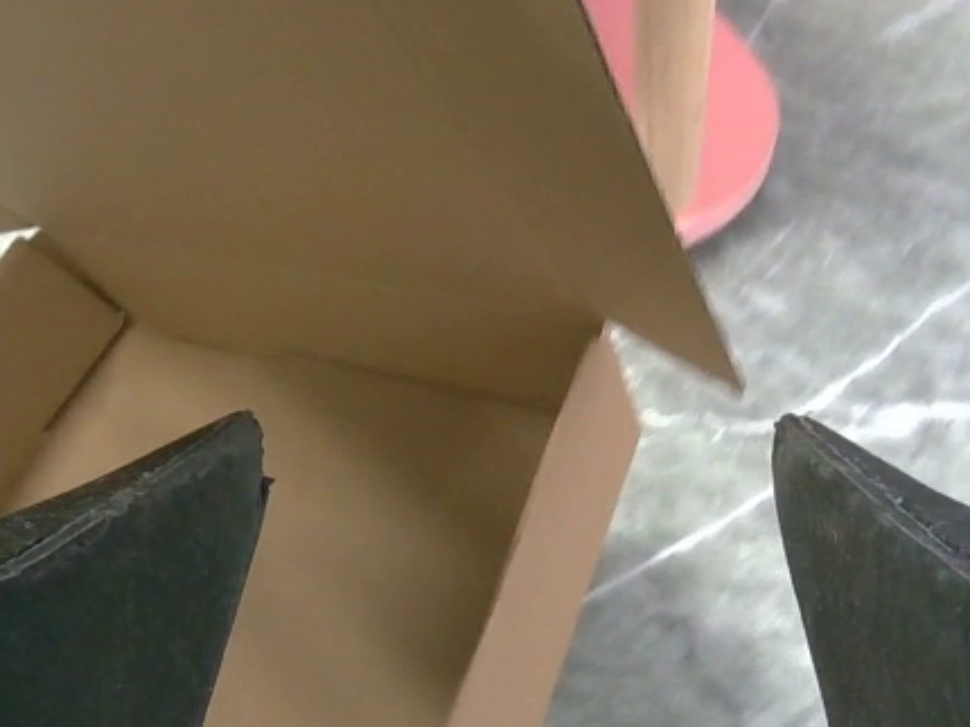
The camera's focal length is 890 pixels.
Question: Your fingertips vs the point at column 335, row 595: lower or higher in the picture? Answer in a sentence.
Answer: In the picture, the fingertips appear higher than the point at column 335, row 595.

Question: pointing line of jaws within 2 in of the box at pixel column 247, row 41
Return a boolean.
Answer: false

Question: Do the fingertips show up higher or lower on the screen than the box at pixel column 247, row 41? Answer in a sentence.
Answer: In the frame, the fingertips appear lower than the box at pixel column 247, row 41.

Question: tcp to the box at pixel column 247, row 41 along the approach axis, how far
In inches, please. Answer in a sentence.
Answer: Along where the gripper points, the separation between its tips and the box at pixel column 247, row 41 is 2.9 in.

